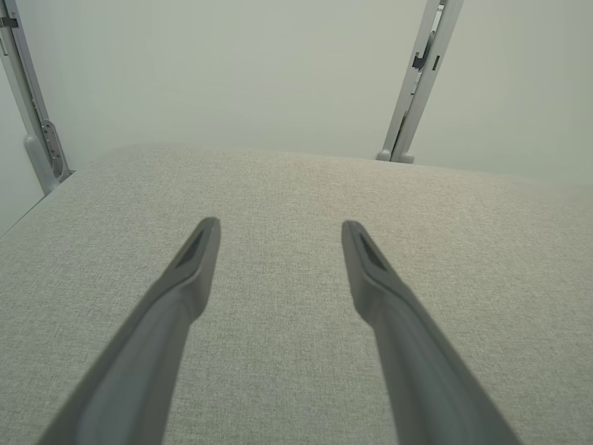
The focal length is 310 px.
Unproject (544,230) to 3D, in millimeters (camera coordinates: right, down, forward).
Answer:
(315, 10, 404)

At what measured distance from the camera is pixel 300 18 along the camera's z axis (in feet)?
2.274

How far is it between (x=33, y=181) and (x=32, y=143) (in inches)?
4.07

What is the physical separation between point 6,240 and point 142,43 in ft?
2.034

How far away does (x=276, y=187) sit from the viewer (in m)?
0.405

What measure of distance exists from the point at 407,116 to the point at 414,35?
200mm

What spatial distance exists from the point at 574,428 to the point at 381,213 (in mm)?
246

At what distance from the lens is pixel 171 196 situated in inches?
14.36

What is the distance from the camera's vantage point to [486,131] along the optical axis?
87.0 cm

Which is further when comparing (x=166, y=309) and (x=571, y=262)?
(x=571, y=262)

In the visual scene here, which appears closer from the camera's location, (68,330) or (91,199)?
(68,330)

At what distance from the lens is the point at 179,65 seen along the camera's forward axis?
0.737 m

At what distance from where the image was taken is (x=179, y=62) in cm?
73.2

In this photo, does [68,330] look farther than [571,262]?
No

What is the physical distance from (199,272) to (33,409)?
0.209m

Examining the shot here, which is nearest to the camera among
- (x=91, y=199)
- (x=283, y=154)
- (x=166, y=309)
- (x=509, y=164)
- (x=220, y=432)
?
(x=166, y=309)

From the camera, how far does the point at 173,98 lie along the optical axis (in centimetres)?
78.6

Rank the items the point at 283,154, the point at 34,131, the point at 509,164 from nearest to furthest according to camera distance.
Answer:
the point at 283,154 < the point at 34,131 < the point at 509,164

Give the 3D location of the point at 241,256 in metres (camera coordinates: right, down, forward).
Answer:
(-0.054, 0.033, 0.298)

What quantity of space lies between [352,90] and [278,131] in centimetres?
22.5

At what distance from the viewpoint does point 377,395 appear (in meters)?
0.224

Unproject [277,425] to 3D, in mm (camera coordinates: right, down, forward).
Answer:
(-12, 135, 202)

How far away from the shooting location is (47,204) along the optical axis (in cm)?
34.7
